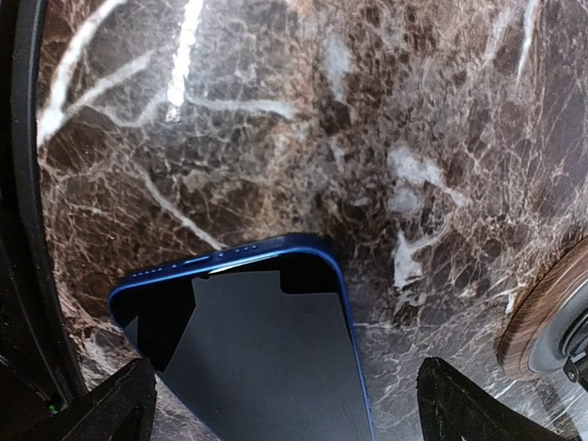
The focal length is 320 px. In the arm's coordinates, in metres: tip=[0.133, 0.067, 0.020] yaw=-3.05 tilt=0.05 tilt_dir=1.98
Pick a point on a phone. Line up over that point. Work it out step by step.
Phone: pixel (243, 328)
Spot straight below the gripper: (285, 361)
Offset right in the picture ≈ -0.013 m
Offset up in the picture ≈ 0.018 m
Picture right, in the arm's axes = (cos(yaw), sin(yaw)) = (cos(-3.05), sin(-3.05)) = (-0.996, -0.091)
Picture up, in the arm's axes = (-sin(yaw), cos(yaw)) = (0.091, -0.996)
Move = offset right * picture right + offset up * picture up = -0.013 * (-0.996, -0.091) + 0.018 * (0.091, -0.996) = (0.015, -0.017) m
Target = tip + move = (0.133, 0.067) + (0.015, -0.017) = (0.148, 0.050) m
Distance to move = sqrt(0.015^2 + (-0.017)^2) = 0.023 m
Lined up before moving (within 0.02 m)? 0.023 >= 0.02, so no
